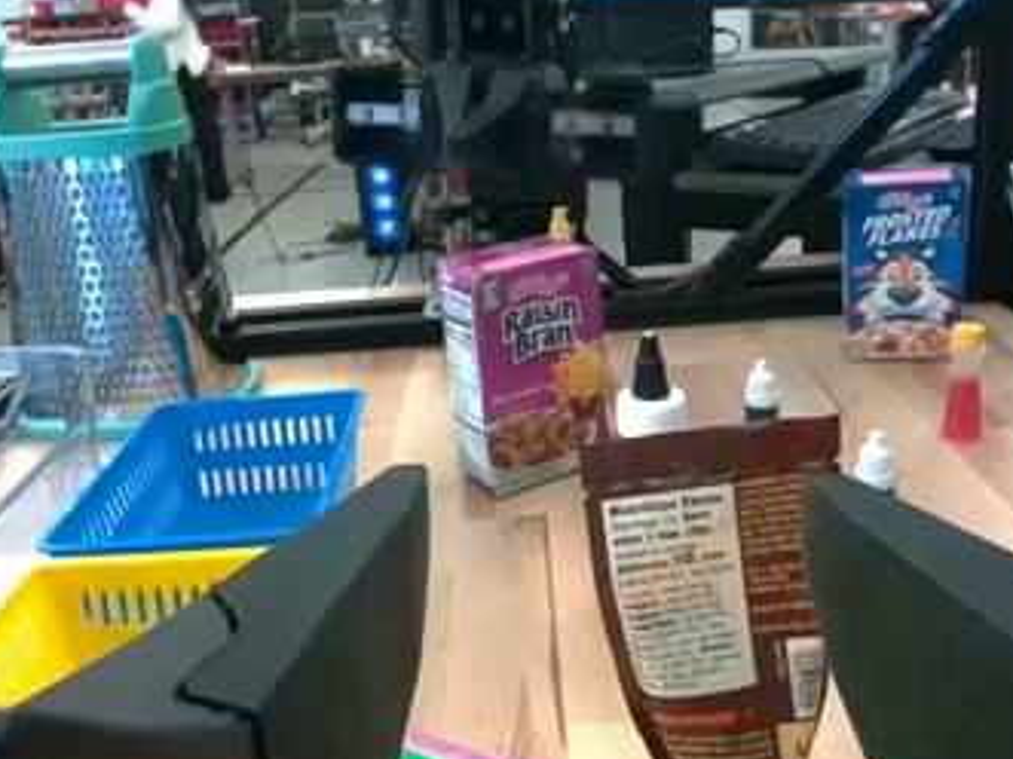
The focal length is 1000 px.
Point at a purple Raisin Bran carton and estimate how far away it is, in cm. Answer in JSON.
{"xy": [515, 292], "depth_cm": 53.4}
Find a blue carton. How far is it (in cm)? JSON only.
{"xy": [904, 206], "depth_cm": 70.8}
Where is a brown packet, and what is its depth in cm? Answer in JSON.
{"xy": [693, 494], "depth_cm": 28.9}
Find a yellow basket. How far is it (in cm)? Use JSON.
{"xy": [87, 601], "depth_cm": 37.1}
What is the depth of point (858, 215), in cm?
71.5
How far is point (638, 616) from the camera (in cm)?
30.3
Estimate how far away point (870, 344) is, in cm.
72.0
